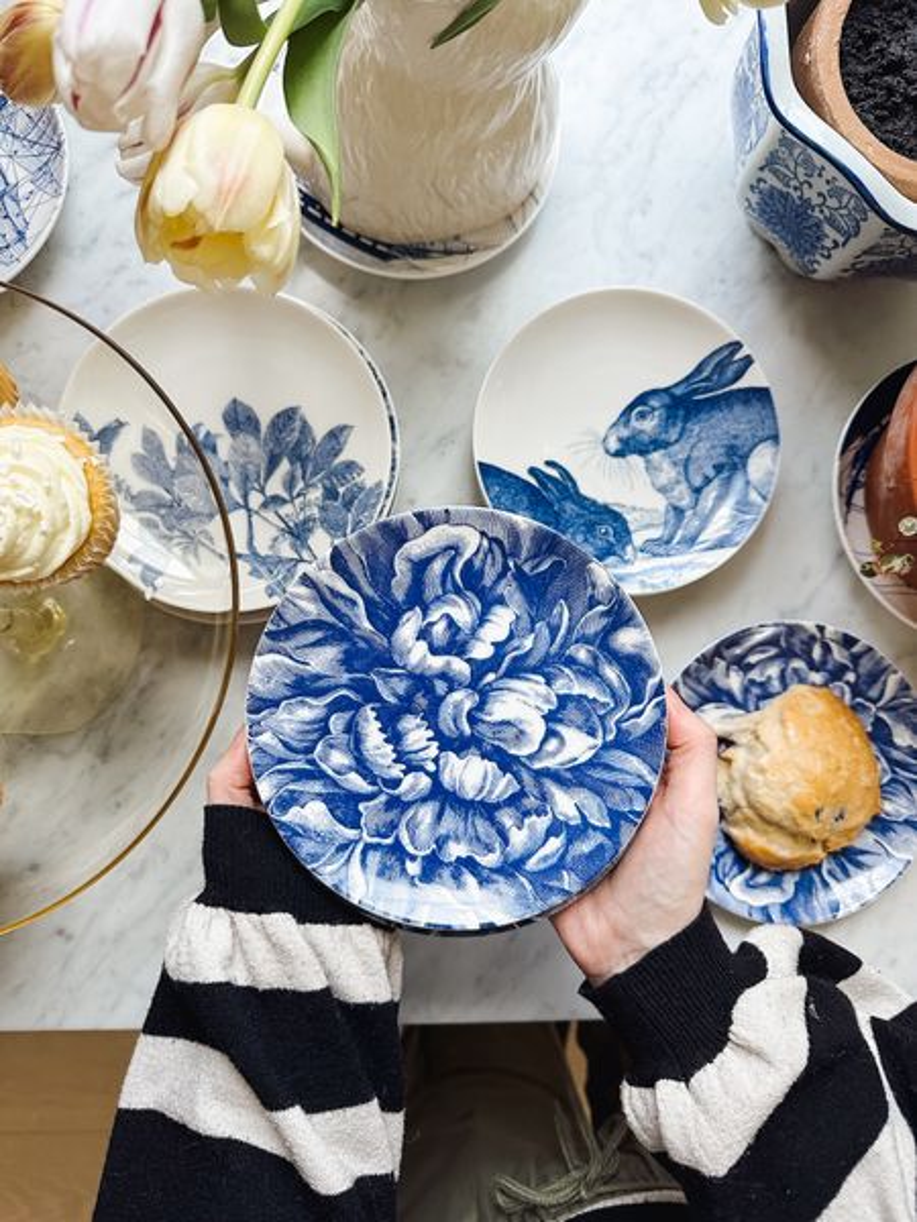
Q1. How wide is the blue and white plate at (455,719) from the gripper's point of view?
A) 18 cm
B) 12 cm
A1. A) 18 cm

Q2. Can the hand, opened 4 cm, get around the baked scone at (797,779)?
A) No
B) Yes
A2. A) No

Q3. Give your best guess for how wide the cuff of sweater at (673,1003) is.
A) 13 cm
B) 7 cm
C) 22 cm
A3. B) 7 cm

